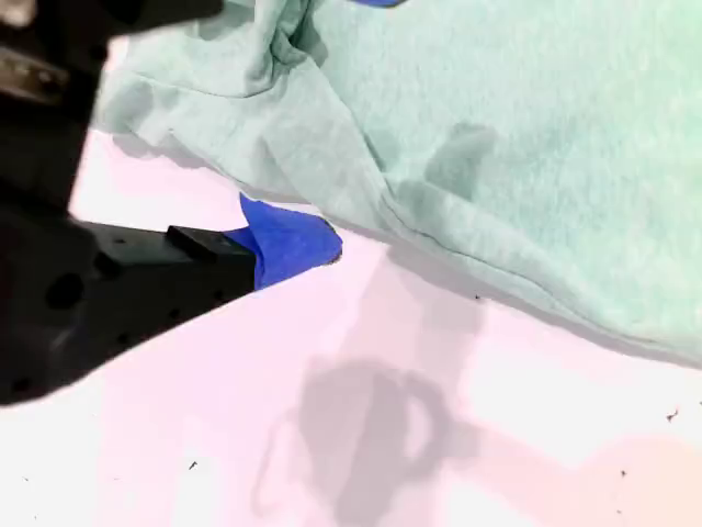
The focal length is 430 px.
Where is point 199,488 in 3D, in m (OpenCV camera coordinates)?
(-0.066, 0.093, 0.182)

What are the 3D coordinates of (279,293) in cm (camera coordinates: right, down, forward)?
(-3.1, 1.0, 17.7)

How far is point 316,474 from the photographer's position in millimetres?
154

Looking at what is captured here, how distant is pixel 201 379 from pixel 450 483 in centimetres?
11.6

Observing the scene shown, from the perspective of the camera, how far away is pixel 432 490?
0.134m

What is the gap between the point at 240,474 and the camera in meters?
0.172

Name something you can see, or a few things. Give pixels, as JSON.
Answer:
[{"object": "hem", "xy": [437, 240]}]

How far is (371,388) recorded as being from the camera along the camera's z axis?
150 mm

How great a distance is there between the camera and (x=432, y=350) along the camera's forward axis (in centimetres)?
14.2

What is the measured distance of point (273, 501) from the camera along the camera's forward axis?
0.161m

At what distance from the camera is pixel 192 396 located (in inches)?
7.60

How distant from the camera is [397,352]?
0.484 feet
